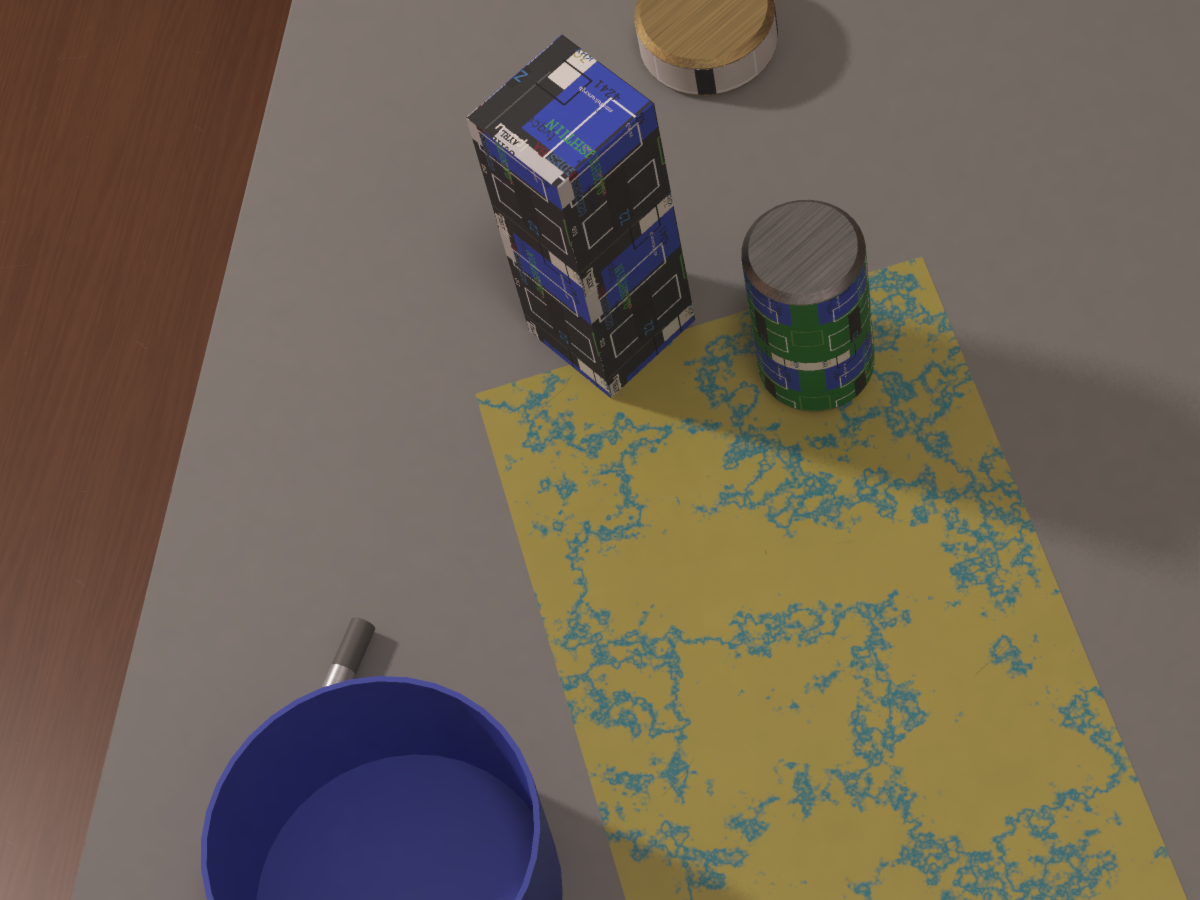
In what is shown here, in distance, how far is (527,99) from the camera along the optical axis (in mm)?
1372

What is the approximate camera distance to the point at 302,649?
1.48m

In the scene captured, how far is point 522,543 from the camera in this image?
1491mm

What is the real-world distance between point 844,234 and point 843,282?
0.03m

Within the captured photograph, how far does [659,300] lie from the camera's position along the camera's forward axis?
149.8 centimetres

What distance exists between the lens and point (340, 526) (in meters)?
1.51

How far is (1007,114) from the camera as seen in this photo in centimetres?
158.7

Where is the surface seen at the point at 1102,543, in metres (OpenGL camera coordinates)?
(0.271, -0.050, -1.445)

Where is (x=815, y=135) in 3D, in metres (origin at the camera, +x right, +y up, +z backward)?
(0.128, 0.188, -1.598)

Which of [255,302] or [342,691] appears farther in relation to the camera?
[255,302]

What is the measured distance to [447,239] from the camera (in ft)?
5.24

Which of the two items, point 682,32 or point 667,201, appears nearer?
point 667,201

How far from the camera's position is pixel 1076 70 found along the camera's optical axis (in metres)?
1.60

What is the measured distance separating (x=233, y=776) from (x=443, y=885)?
0.13m

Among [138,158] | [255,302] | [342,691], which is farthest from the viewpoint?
[138,158]

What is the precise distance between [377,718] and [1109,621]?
0.39m

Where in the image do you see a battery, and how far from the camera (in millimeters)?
(350, 652), 1457 millimeters

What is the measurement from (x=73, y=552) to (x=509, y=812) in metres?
1.24

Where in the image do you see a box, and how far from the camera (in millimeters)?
(585,213), 1379 millimeters
